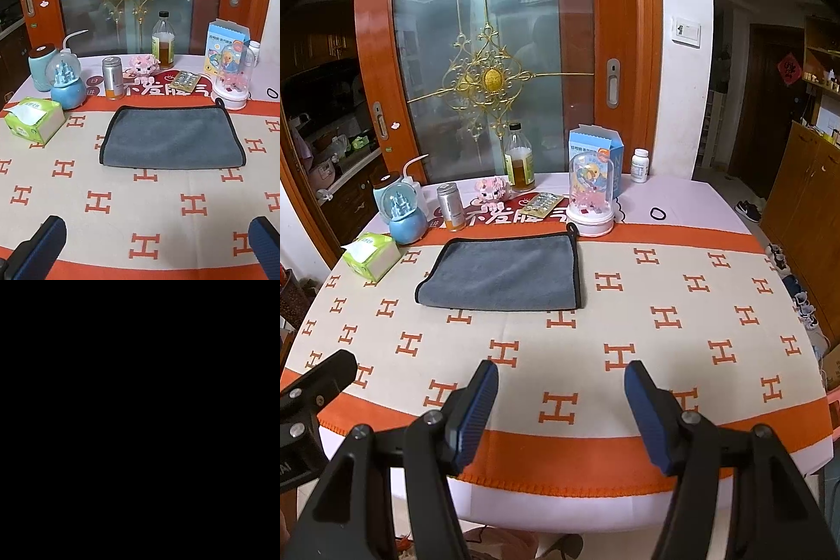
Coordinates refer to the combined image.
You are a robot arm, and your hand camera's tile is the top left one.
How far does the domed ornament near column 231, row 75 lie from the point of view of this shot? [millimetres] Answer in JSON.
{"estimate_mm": 505}
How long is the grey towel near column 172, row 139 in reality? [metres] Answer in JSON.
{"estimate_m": 0.296}
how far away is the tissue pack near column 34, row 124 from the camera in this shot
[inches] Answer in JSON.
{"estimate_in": 17.1}
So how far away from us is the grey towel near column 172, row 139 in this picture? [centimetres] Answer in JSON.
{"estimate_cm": 46.7}
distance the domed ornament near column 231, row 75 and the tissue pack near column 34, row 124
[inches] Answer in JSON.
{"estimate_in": 19.2}
